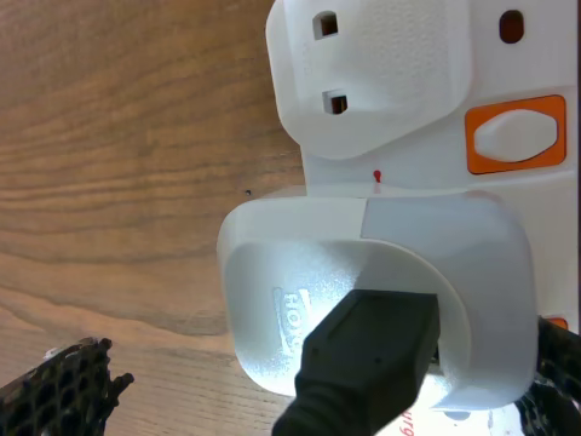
Prompt: What's the camera's distance to the adapter near (390, 260) (inches)?
Response: 2.8 inches

Prompt: What's the distance from my viewpoint to the surface at (424, 309) (inches)?
Response: 2.5 inches

Prompt: How far is it from the surface at (577, 354) over to the adapter near (390, 260) (inches)?
Response: 1.5 inches

Prompt: I'd like to know the distance between the surface at (246, 76) and the surface at (242, 36). Give it in inches.
Response: 0.5 inches

Prompt: What's the distance from my viewpoint to the surface at (242, 36) (inches)?
Response: 5.3 inches

Prompt: Work out how far the surface at (413, 39) is from the camera's viewpoint. Give it in inches.
Response: 3.4 inches

